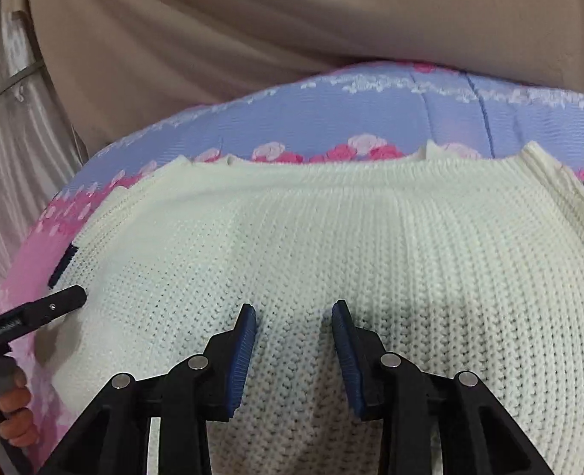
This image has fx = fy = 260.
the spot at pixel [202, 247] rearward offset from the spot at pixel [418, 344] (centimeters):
7
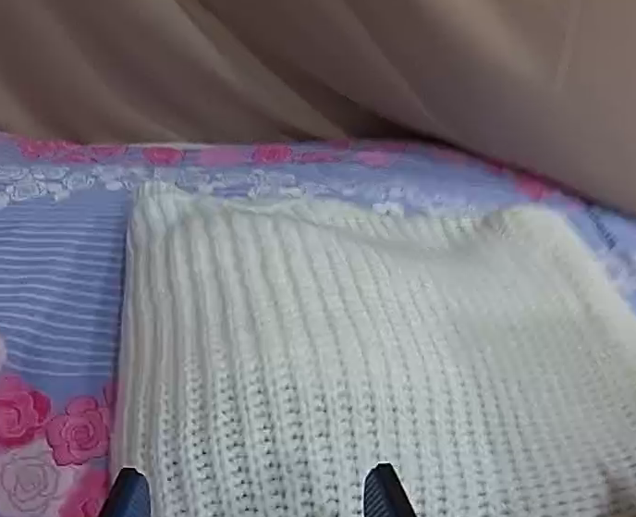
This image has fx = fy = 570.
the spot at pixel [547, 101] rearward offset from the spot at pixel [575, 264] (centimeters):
15
